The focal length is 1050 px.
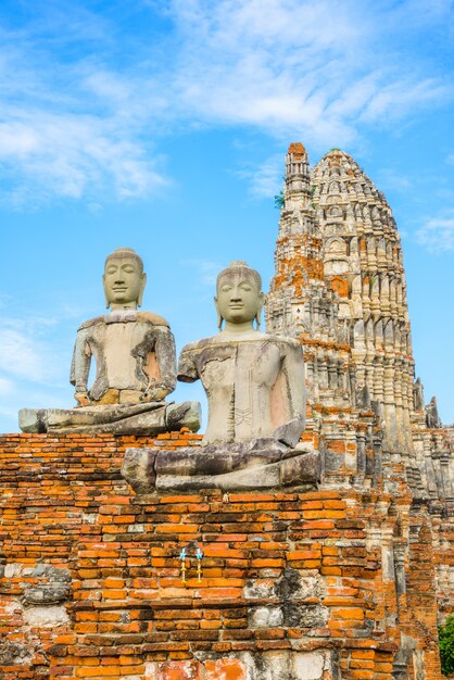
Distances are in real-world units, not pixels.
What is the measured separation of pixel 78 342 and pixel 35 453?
1533mm

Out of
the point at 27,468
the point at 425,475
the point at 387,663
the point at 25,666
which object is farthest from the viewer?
the point at 425,475

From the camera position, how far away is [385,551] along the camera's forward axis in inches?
1438

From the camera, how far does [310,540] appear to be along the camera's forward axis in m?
6.66

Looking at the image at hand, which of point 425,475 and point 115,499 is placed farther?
point 425,475

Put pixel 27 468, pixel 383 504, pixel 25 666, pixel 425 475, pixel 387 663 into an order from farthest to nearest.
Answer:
1. pixel 425 475
2. pixel 383 504
3. pixel 27 468
4. pixel 25 666
5. pixel 387 663

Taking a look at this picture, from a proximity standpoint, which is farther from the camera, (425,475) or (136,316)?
(425,475)

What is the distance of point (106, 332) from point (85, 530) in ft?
14.3

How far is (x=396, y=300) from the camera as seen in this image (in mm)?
62125

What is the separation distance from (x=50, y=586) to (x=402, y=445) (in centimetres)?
5192

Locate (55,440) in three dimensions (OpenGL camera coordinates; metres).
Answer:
(-1.65, -0.97, -10.16)

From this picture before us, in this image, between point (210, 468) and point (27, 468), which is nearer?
point (210, 468)

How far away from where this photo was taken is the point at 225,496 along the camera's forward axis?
7047mm

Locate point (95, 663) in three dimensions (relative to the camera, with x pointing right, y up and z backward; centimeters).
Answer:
(-78, -190, -621)

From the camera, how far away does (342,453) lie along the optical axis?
41.0m

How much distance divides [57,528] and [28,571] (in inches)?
19.1

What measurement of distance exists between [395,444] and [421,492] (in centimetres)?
314

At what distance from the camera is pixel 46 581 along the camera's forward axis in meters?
8.10

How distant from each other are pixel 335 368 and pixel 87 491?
36.9m

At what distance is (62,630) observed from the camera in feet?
25.4

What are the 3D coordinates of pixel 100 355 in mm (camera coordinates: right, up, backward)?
(-1322, -165, -11016)

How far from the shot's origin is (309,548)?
662 centimetres

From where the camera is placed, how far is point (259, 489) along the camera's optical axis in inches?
284
